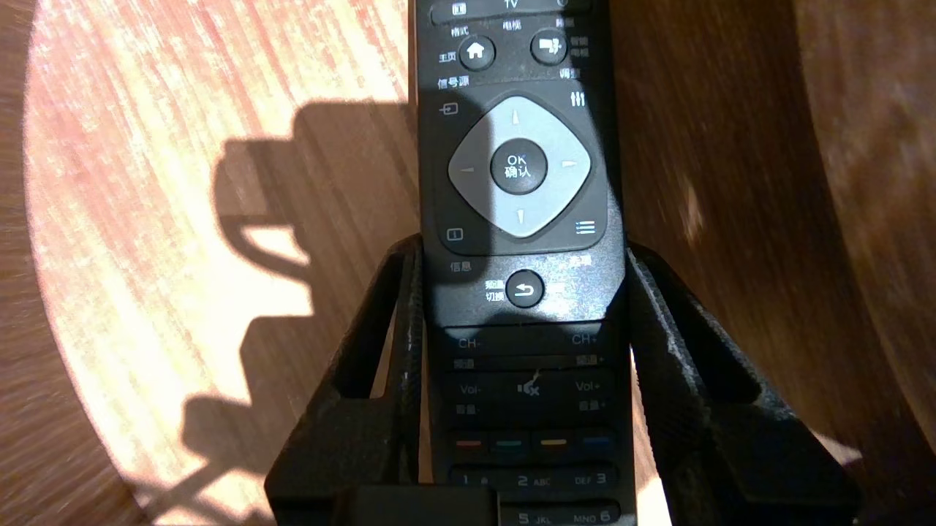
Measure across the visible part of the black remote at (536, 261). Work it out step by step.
True size ≈ 3.7 cm
Opposite edges: (424, 266), (624, 258)
Apparent size = √((624 − 424)² + (266 − 258)²) = 200 px
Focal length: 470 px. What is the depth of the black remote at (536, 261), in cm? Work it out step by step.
Distance from the camera = focal length × true size / apparent size = 470 × 3.7 / 200 = 8.7 cm
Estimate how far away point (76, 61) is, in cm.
12.4
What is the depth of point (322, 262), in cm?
13.5
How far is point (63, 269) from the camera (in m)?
0.13
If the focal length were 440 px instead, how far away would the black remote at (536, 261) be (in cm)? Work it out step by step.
Distance from the camera = focal length × true size / apparent size = 440 × 3.7 / 200 = 8.1 cm
